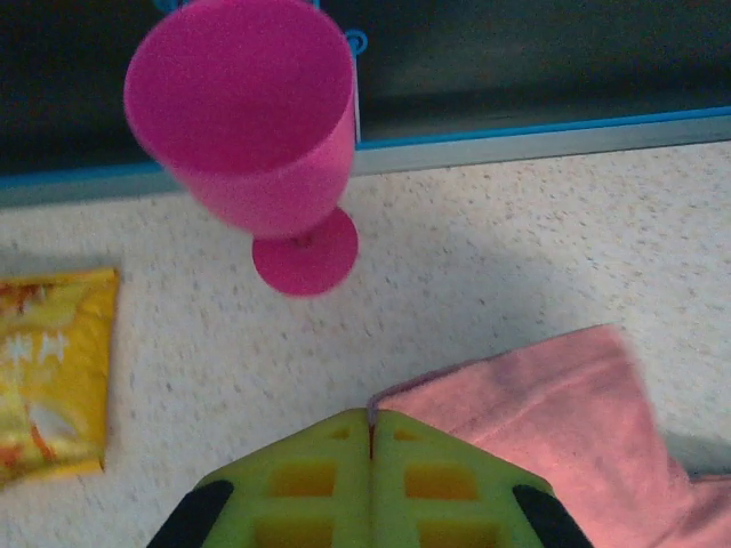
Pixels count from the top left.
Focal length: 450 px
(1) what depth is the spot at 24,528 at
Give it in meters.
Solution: 0.263 m
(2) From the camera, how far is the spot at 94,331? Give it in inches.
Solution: 11.1 in
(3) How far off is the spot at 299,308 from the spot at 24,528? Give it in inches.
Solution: 8.2 in
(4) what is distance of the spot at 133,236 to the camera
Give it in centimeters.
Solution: 31.8 cm
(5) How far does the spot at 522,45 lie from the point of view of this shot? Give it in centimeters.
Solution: 27.6 cm
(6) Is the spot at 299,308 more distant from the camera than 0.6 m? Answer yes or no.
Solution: No
